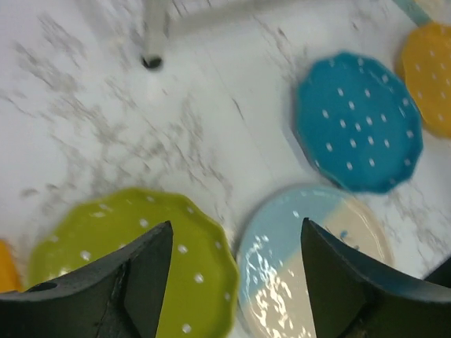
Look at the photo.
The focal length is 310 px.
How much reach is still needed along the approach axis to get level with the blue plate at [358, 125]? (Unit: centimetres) Approx. 24.9 cm.
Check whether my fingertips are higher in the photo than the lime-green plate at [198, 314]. Yes.
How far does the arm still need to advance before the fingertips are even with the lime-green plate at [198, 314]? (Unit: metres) Approx. 0.020 m.
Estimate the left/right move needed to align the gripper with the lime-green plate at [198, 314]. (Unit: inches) Left: 1.5 in.
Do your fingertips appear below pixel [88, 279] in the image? No.
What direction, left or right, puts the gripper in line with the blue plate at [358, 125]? Right.
